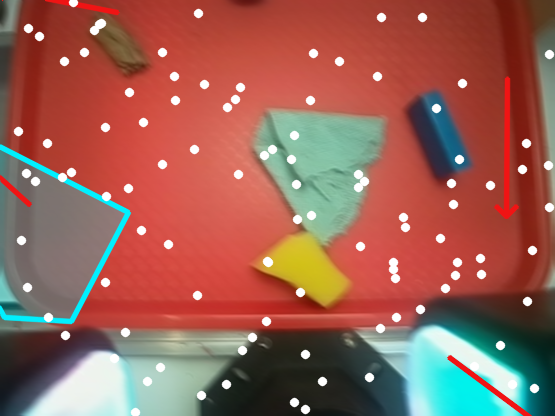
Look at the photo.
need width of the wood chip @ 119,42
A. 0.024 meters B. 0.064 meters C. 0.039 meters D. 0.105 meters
A.
